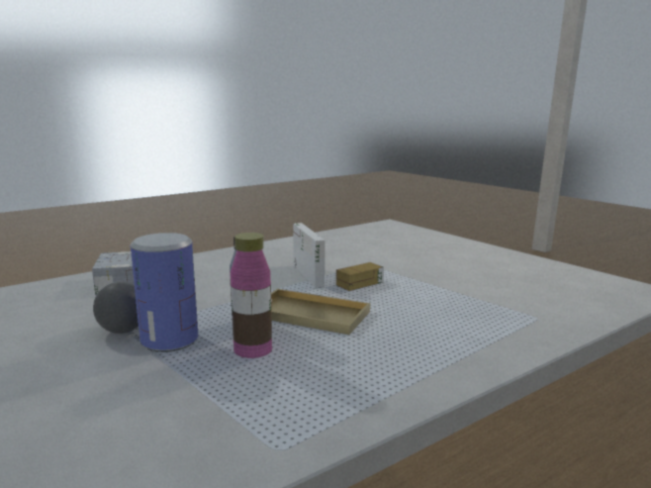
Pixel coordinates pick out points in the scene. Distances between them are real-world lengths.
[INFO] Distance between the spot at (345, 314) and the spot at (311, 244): 0.144 m
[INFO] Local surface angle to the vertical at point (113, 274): 0°
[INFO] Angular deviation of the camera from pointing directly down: 75°
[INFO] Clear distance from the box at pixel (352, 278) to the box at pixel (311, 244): 0.019 m
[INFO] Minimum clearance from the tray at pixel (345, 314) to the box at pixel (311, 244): 0.052 m
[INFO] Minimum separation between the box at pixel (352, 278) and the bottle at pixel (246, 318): 0.201 m
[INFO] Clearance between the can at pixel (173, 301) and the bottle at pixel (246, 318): 0.046 m
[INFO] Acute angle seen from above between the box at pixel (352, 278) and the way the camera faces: 53°
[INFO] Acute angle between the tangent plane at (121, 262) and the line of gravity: 89°
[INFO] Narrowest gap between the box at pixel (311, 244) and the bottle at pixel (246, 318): 0.190 m
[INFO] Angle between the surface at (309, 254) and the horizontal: 90°
